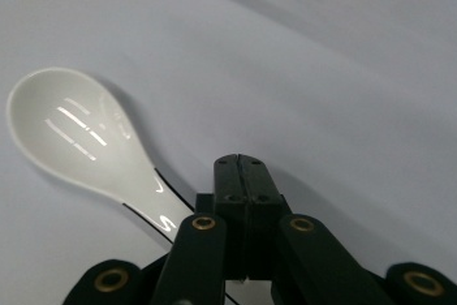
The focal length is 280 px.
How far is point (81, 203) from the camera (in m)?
0.120
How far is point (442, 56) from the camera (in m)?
0.123
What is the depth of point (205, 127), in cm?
12.5
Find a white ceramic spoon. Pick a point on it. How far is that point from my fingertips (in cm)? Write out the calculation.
Where the fingertips would meet: at (230, 172), depth ≈ 11.2 cm
White ceramic spoon: at (78, 133), depth ≈ 10.6 cm
Ahead = object depth - fingertip depth = 10.6 - 11.2 = -0.6 cm
Right of the fingertips ≈ -5.7 cm
Down from the fingertips ≈ -1.5 cm
Distance = sqrt(ahead^2 + right^2 + down^2) = sqrt((-0.6)^2 + (-5.7)^2 + (-1.5)^2) = 5.9 cm
